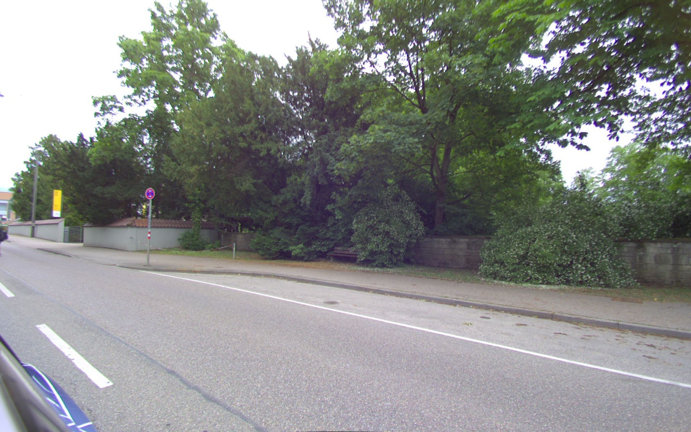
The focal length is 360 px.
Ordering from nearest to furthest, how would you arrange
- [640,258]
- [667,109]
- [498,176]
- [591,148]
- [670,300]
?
[670,300] → [591,148] → [640,258] → [667,109] → [498,176]

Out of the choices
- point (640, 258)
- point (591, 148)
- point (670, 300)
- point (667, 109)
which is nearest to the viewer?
point (670, 300)

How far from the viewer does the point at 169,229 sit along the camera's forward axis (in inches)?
928

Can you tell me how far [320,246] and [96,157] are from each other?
14.7 metres

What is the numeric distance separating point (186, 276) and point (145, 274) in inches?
54.2

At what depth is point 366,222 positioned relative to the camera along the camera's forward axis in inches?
544

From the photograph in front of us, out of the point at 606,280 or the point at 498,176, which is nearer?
the point at 606,280

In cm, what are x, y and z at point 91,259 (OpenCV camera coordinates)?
(-1225, 214, 1771)

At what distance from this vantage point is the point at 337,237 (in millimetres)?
16718

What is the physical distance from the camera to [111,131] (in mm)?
20888

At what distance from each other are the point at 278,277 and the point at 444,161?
36.5ft

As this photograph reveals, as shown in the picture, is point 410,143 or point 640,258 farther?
point 640,258

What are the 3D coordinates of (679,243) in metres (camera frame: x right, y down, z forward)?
(9.75, 0.82, 10.32)

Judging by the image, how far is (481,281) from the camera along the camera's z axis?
35.0ft

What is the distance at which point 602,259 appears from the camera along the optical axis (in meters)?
9.80

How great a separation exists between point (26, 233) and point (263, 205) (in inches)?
1759

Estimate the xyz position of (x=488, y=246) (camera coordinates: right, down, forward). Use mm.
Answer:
(4861, 1008, 11763)

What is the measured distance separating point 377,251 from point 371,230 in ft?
3.03

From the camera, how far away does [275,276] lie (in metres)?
11.8

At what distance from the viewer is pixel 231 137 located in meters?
15.4

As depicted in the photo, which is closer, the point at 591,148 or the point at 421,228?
the point at 591,148

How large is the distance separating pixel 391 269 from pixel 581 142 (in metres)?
7.31

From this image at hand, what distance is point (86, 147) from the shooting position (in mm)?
24267
